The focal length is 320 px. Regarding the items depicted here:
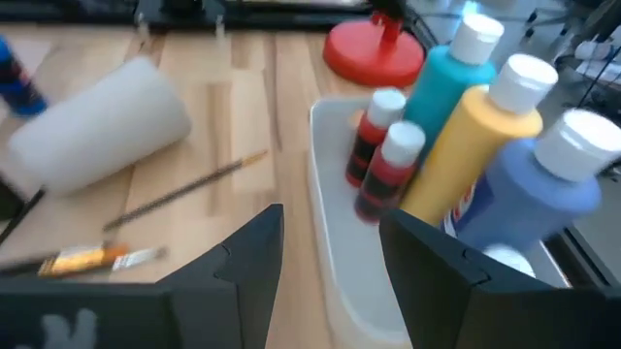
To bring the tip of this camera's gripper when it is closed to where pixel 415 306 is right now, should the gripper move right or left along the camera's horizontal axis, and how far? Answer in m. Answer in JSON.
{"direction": "right", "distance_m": 0.017}

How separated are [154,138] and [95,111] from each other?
48 millimetres

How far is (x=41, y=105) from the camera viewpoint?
1.091ft

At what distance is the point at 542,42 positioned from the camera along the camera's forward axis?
2.588 metres

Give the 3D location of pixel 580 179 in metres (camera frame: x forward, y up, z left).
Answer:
(0.145, -0.002, -0.128)

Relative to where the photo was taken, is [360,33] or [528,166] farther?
[360,33]

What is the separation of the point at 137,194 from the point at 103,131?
0.063 m

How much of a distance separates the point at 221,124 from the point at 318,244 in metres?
0.179

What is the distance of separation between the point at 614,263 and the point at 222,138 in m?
1.710

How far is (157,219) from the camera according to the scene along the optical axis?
0.273m

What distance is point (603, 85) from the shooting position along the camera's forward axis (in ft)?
6.465

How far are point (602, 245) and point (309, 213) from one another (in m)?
1.664

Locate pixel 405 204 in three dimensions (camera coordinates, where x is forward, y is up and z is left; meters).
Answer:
(0.264, -0.024, -0.082)

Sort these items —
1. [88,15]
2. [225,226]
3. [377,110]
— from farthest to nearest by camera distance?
[88,15]
[225,226]
[377,110]

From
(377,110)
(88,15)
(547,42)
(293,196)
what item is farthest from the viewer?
(547,42)

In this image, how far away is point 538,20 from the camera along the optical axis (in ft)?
8.979

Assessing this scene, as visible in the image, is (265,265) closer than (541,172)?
Yes

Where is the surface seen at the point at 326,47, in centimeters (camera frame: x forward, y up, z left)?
(45.4, 18.7, -2.7)

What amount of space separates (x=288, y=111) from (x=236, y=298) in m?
0.341

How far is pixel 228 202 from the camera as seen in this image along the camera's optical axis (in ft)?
0.958

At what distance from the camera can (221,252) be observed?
0.071 m

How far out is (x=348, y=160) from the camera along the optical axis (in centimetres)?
31.0

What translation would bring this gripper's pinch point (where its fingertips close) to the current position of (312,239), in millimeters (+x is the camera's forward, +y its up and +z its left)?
(168, -38, 6)

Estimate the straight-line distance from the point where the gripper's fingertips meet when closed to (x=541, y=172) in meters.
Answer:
0.118

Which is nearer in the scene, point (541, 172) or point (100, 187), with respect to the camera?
point (541, 172)

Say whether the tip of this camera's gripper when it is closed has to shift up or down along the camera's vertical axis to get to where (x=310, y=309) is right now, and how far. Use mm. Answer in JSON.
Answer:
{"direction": "down", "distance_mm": 84}

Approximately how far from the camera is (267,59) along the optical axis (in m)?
0.448
